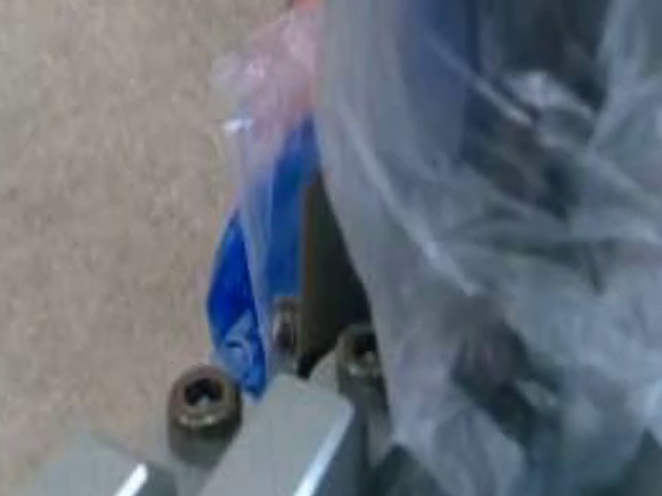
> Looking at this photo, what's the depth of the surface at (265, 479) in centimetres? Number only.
8.4
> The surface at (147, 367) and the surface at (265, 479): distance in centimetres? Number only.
34.8
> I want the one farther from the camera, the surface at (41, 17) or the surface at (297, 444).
surface at (41, 17)
